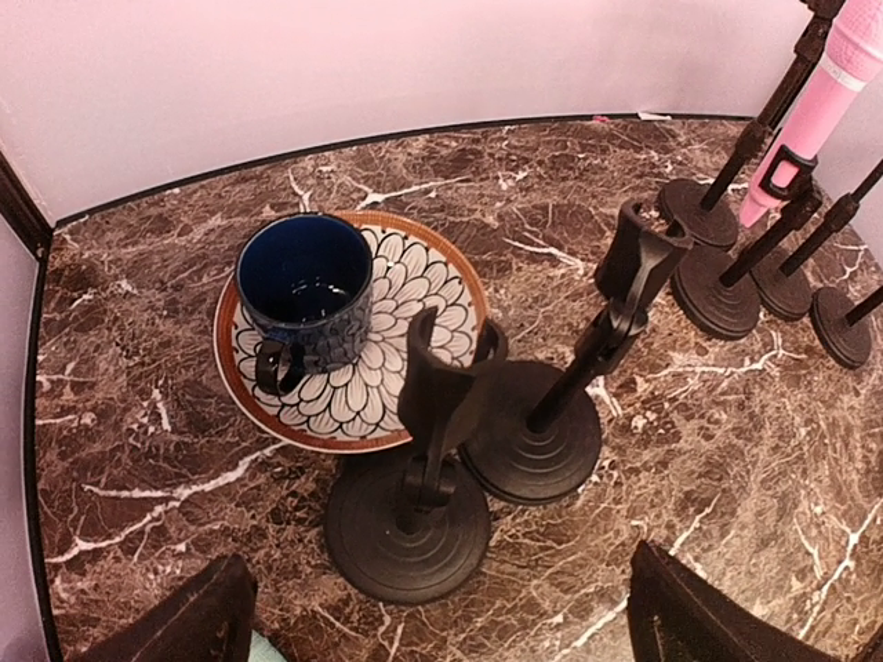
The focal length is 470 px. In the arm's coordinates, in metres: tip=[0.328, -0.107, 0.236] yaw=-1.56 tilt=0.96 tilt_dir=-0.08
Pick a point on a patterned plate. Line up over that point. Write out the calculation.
Patterned plate: pixel (341, 410)
Where the gripper would land: (400, 585)
Gap right in the image ≈ -0.044 m
Gap up in the image ≈ 0.121 m
Image right, in the arm's axes = (cos(yaw), sin(yaw)) = (cos(-1.56), sin(-1.56)) = (0.011, -1.000)
Image up, in the arm's axes = (-sin(yaw), cos(yaw)) = (1.000, 0.011)
Move = gap right × image right + gap up × image up = -0.044 × (0.011, -1.000) + 0.121 × (1.000, 0.011) = (0.121, 0.045) m
New position = tip + move = (0.328, -0.107) + (0.121, 0.045) = (0.449, -0.062) m
Distance to move = √(0.121² + 0.045²) = 0.129 m
Lined up before the move (within 0.02 m)? 0.129 ≥ 0.02, so no
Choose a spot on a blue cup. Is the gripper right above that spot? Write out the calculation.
Blue cup: pixel (305, 265)
Where the gripper would land: (400, 585)
Gap right in the image ≈ -0.076 m
Gap up in the image ≈ 0.214 m
Image right, in the arm's axes = (cos(yaw), sin(yaw)) = (cos(-1.56), sin(-1.56)) = (0.011, -1.000)
Image up, in the arm's axes = (-sin(yaw), cos(yaw)) = (1.000, 0.011)
Move = gap right × image right + gap up × image up = -0.076 × (0.011, -1.000) + 0.214 × (1.000, 0.011) = (0.213, 0.078) m
New position = tip + move = (0.328, -0.107) + (0.213, 0.078) = (0.541, -0.029) m
Distance to move = √(0.213² + 0.078²) = 0.227 m
Lined up (within 0.02 m)? 0.227 ≥ 0.02, so no
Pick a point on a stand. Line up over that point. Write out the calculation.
Stand: pixel (534, 448)
Where the gripper would land: (400, 585)
Gap right in the image ≈ 0.092 m
Gap up in the image ≈ 0.092 m
Image right, in the arm's axes = (cos(yaw), sin(yaw)) = (cos(-1.56), sin(-1.56)) = (0.011, -1.000)
Image up, in the arm's axes = (-sin(yaw), cos(yaw)) = (1.000, 0.011)
Move = gap right × image right + gap up × image up = 0.092 × (0.011, -1.000) + 0.092 × (1.000, 0.011) = (0.093, -0.091) m
New position = tip + move = (0.328, -0.107) + (0.093, -0.091) = (0.421, -0.198) m
Distance to move = √(0.093² + (-0.091)²) = 0.130 m
Lined up before the move (within 0.02 m)? 0.130 ≥ 0.02, so no
